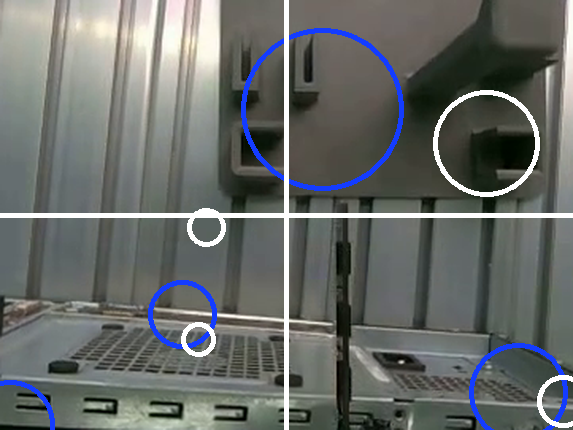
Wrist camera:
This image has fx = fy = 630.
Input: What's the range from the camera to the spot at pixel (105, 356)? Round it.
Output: about 25 cm
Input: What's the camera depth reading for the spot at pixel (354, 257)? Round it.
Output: about 39 cm
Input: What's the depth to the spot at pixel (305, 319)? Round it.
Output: about 39 cm
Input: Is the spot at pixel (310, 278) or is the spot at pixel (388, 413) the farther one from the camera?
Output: the spot at pixel (310, 278)
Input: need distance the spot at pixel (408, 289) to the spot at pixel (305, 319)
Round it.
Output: about 7 cm
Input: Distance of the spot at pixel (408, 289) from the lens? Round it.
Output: about 39 cm
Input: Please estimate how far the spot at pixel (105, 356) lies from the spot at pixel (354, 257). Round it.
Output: about 18 cm
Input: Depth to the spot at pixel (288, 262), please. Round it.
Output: about 39 cm
